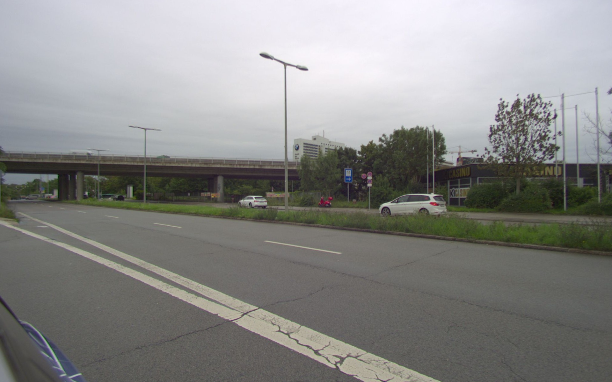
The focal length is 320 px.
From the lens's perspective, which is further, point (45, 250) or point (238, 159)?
point (238, 159)

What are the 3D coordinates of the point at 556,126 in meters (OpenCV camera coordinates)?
(20.58, -5.00, 25.69)

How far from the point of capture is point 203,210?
73.7 ft

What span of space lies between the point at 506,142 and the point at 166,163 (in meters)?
54.3

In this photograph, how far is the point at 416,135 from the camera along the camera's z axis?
3457 centimetres

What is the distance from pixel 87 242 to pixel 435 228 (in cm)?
1079

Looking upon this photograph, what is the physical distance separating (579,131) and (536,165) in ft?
16.5

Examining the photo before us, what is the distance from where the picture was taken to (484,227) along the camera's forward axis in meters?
10.4

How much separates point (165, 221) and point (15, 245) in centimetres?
749

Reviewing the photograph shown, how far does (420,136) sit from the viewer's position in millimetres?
34287

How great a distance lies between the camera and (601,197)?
21871mm

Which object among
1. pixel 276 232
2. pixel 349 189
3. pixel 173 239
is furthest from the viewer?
pixel 349 189

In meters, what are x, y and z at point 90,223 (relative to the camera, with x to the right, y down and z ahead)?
(-10.49, 1.63, 15.83)

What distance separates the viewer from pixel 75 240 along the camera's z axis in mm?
10287

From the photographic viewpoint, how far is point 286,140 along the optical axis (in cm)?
1708

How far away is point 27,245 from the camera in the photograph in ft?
30.6

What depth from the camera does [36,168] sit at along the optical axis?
226 feet

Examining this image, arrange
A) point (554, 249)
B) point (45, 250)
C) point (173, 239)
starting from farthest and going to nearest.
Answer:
1. point (173, 239)
2. point (45, 250)
3. point (554, 249)

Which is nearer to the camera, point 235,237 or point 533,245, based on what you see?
point 533,245

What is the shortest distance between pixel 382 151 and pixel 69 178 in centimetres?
6764

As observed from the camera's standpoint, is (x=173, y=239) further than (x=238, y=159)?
No

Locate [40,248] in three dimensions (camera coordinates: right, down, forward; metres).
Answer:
(-7.18, 1.57, 8.74)

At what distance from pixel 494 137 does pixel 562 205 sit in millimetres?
6772
